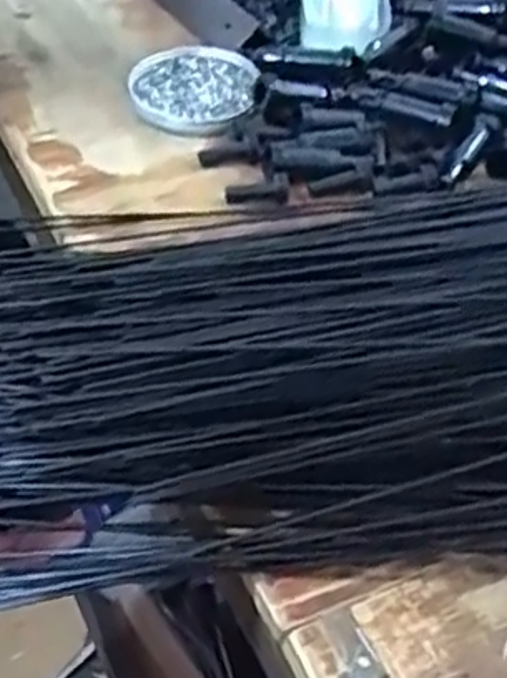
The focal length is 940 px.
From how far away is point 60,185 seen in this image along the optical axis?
573 millimetres

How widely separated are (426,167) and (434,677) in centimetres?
31.7

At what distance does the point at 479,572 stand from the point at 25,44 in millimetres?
482

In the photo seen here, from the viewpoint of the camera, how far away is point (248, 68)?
65.9 cm

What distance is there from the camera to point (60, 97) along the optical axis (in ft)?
2.08

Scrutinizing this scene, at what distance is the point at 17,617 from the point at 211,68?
75.7cm

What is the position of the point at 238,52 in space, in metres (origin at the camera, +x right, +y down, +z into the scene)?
(-0.011, -0.203, 0.665)

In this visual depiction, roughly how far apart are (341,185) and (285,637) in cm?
28.9

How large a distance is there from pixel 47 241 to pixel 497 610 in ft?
1.01

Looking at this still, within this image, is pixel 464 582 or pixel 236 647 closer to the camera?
pixel 464 582

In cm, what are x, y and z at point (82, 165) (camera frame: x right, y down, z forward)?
(-10.9, -11.1, 58.8)

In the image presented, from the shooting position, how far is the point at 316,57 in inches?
24.74

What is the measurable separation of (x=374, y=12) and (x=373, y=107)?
0.11 meters

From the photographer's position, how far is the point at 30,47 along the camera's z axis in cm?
66.5

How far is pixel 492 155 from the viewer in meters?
0.60

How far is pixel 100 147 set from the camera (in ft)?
1.97

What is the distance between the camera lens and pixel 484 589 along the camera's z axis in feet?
1.34

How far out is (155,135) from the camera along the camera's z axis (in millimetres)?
613

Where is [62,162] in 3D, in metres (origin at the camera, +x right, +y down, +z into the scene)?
(-0.122, -0.113, 0.588)
